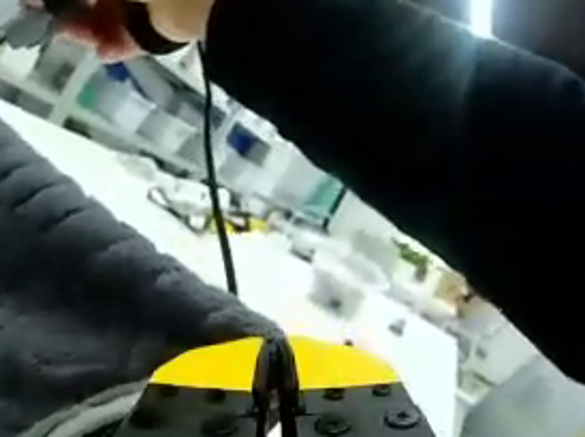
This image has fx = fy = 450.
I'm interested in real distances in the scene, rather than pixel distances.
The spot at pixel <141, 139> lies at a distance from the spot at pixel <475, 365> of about 3.643 m.
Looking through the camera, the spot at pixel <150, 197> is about 1.010 m away.
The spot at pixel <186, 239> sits 0.846 m from the camera.
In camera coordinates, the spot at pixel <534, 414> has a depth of 0.798 m.
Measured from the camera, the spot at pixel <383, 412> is 0.079 m away.
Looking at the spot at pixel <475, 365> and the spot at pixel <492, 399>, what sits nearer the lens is the spot at pixel <492, 399>.
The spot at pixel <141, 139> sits 2.953 m from the camera.
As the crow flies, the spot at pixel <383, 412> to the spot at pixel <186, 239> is 0.798 m.
